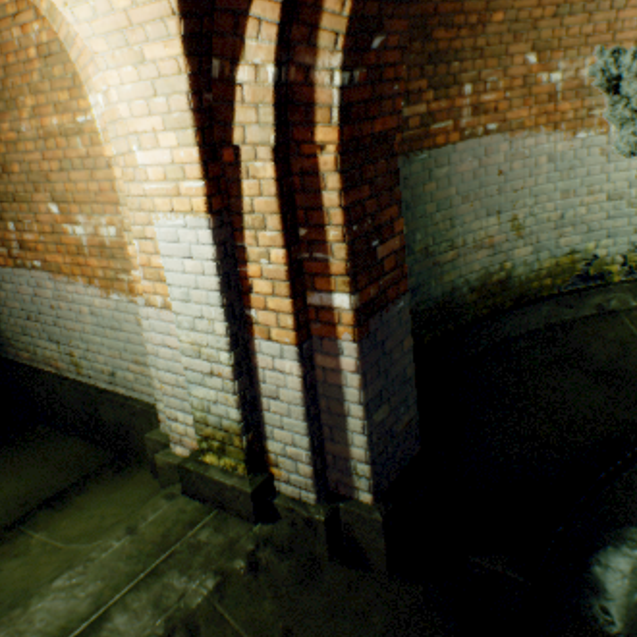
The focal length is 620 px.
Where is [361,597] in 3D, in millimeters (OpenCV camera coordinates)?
(214, 1506, 3685)

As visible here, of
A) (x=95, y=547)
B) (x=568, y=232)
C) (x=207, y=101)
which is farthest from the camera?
(x=568, y=232)

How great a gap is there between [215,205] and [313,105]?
2.55ft

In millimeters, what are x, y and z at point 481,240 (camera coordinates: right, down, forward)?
(1452, -747, 5711)

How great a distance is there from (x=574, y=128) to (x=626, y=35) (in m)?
0.90

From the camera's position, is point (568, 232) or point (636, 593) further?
point (568, 232)

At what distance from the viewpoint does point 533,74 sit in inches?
214

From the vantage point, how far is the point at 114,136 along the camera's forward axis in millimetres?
3660

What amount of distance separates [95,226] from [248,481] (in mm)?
2405

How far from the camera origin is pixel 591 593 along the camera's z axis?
153 inches

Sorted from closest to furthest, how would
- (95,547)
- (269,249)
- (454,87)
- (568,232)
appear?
(269,249)
(95,547)
(454,87)
(568,232)

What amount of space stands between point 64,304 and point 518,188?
429 cm

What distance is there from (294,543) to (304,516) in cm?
17

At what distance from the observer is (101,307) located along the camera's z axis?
516cm

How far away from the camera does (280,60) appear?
2.89m

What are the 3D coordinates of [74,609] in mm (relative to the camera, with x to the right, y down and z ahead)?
(-1300, 1499, 3364)

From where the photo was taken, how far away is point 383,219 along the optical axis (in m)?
3.53

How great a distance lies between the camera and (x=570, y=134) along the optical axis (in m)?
5.80

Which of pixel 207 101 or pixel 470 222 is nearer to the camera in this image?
pixel 207 101

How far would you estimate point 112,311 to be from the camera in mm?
5089

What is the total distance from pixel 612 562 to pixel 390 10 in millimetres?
3452

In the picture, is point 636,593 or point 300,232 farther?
point 636,593

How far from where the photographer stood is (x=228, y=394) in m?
3.75
